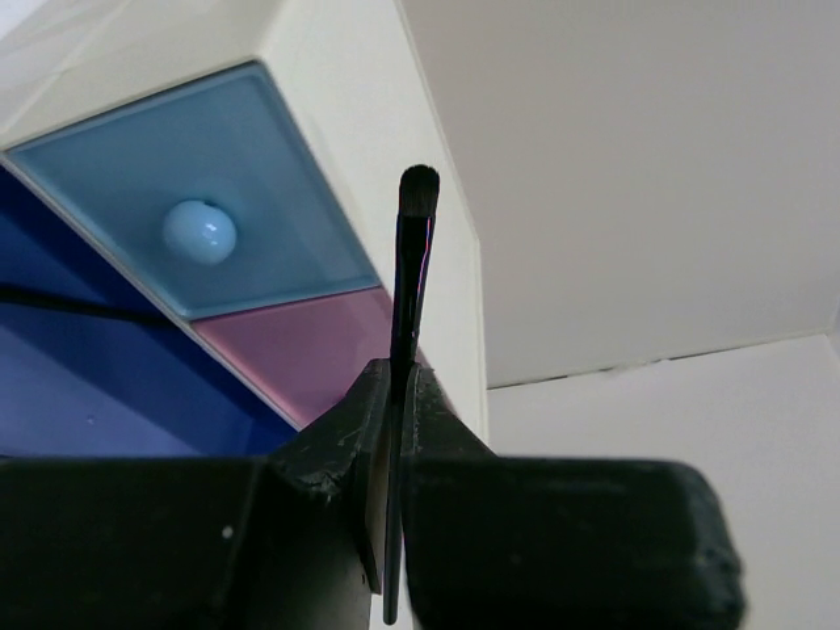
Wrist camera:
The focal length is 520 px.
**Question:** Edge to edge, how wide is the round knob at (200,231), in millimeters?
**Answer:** 19 millimeters.

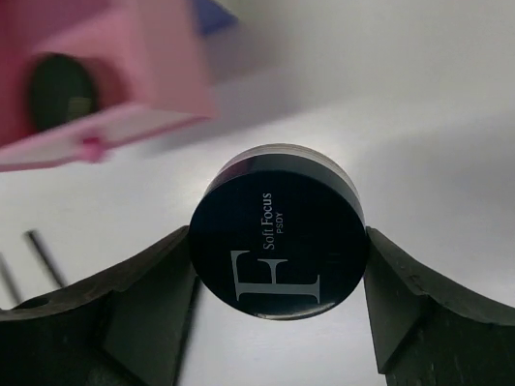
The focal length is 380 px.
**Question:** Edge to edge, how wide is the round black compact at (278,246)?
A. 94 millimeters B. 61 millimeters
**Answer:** B

